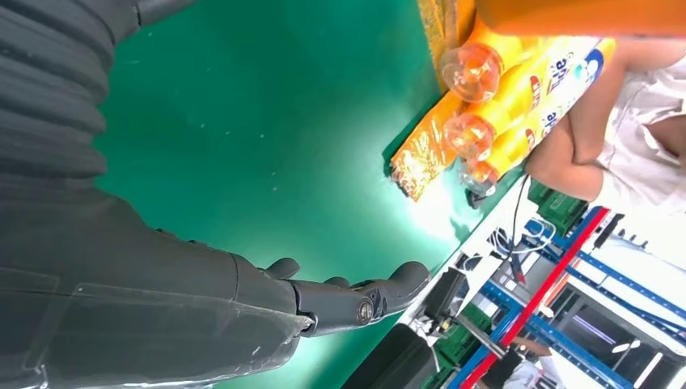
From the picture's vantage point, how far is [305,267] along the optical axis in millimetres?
416

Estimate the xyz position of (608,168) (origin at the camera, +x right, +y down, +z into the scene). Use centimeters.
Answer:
(59.8, -6.8, 77.2)

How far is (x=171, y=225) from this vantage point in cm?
26.6

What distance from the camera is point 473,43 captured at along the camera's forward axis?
327mm

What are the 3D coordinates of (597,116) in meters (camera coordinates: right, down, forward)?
(0.494, -0.160, 0.667)

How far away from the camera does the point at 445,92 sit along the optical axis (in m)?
0.41

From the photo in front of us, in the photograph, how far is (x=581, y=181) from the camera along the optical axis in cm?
75.1

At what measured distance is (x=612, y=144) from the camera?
763mm

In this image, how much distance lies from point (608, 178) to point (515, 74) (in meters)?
0.55

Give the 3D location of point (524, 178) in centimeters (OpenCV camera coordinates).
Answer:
(43.1, -4.8, 81.7)

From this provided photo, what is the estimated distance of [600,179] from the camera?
75.2cm

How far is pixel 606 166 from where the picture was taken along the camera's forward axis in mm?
773

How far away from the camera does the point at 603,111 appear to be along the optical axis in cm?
66.0
